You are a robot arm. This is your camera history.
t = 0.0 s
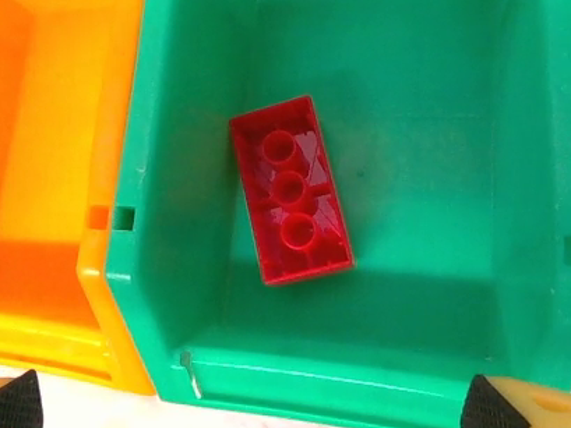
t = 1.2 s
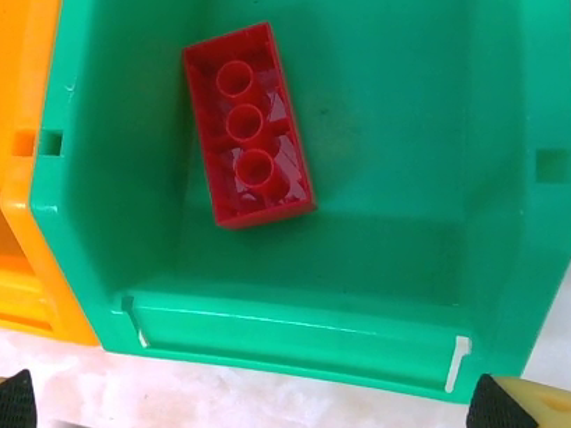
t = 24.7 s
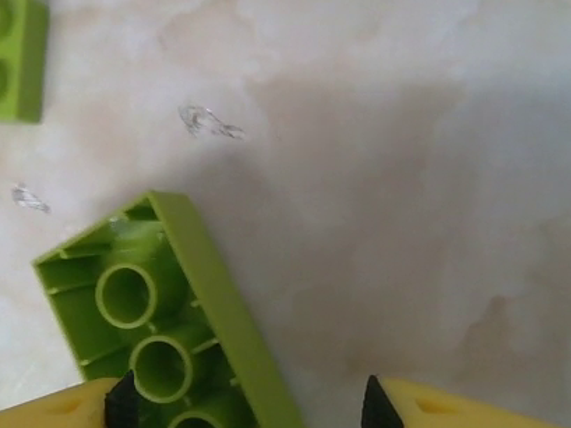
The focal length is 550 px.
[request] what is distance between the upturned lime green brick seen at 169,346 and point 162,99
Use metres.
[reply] About 0.057 metres.
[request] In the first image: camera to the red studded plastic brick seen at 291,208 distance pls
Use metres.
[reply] Around 0.199 metres.
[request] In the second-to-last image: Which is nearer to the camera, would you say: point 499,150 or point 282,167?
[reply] The nearer one is point 499,150.
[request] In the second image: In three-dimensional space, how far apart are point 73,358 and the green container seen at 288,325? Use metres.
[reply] I get 0.105 metres.
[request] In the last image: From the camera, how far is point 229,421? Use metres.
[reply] Roughly 0.108 metres.
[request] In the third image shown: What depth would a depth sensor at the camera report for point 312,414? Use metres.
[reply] Estimated at 0.121 metres.
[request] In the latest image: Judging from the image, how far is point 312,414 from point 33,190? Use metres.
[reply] About 0.088 metres apart.
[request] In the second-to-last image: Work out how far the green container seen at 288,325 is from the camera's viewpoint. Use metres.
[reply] Roughly 0.153 metres from the viewpoint.
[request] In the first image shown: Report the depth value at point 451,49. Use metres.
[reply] About 0.218 metres from the camera.
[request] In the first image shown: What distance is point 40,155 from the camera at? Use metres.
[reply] 0.253 metres or so.
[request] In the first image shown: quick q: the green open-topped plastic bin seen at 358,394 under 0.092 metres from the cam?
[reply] No
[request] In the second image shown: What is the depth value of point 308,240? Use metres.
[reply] About 0.196 metres from the camera.
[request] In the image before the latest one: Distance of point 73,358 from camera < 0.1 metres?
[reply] No
